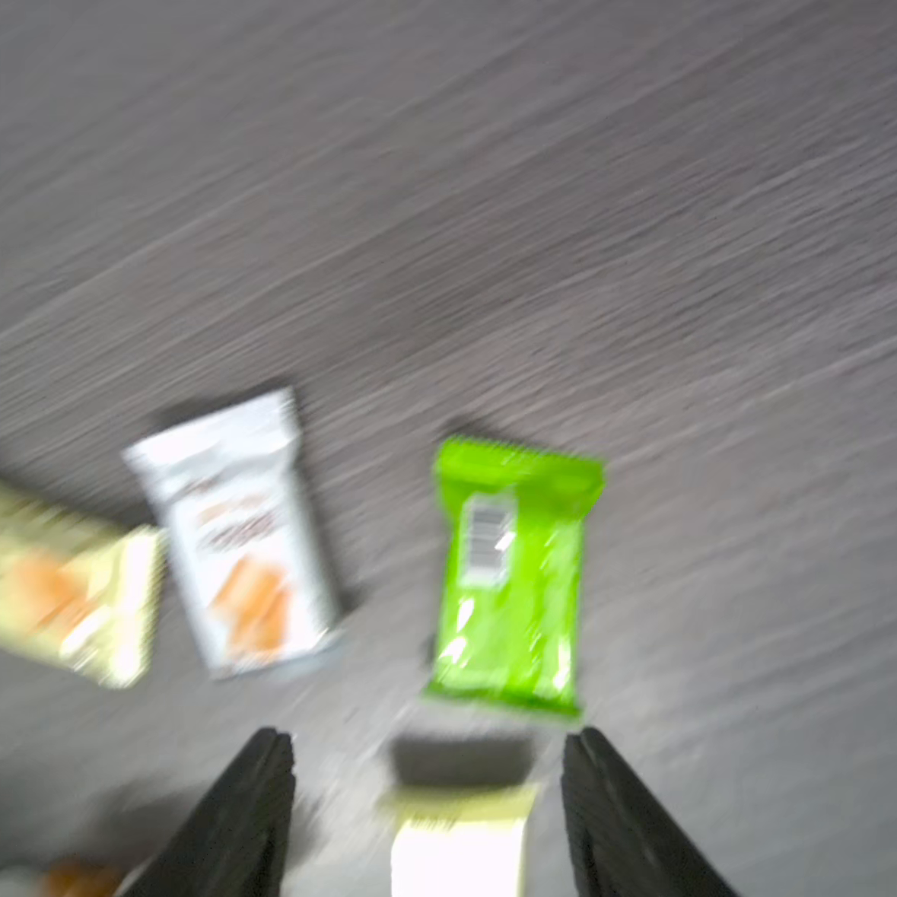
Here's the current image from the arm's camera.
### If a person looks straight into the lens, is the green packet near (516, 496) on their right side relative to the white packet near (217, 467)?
No

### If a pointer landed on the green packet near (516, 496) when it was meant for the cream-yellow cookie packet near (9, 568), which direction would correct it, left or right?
Left

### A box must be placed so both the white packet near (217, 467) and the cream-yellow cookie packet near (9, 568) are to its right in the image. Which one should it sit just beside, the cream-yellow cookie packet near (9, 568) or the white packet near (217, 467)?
The cream-yellow cookie packet

